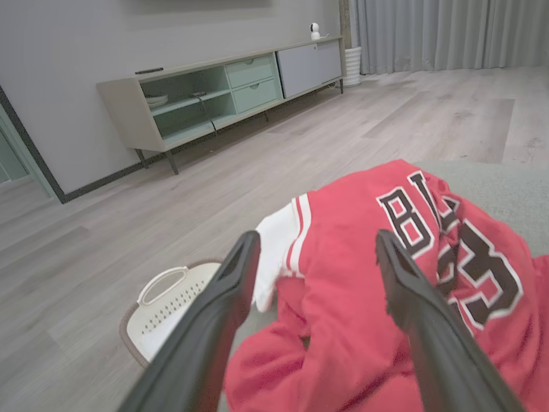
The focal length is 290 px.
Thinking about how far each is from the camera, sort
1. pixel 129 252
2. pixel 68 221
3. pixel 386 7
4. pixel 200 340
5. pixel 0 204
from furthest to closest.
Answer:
pixel 386 7 > pixel 0 204 > pixel 68 221 > pixel 129 252 > pixel 200 340

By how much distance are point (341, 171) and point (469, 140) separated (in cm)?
65.5

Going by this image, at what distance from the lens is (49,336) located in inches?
31.66

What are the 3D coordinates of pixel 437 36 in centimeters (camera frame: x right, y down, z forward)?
(174.3, -183.4, 293.4)

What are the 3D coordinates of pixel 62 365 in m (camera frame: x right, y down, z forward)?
(-0.489, 0.370, 0.708)

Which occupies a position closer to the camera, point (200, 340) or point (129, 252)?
point (200, 340)

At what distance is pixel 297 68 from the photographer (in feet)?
7.236

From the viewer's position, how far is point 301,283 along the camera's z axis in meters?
0.208

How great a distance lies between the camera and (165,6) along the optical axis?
1791mm

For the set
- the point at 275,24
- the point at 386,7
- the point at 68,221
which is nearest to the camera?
the point at 68,221

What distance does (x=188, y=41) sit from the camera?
1937 mm

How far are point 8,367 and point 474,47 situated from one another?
3.938 meters

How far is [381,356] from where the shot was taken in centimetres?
14.4

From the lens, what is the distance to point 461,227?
0.187 m

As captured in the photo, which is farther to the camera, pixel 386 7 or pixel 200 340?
pixel 386 7

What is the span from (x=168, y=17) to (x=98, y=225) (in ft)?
4.244

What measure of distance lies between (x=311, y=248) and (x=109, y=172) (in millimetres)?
1840

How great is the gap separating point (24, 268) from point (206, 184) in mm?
742

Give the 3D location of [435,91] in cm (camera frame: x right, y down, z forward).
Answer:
(130.8, -94.4, 224.0)

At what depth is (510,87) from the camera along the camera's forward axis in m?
1.977

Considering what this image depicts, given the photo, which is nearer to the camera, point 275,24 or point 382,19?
point 275,24

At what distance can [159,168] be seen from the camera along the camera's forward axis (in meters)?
1.823

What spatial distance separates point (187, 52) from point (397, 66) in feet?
8.303
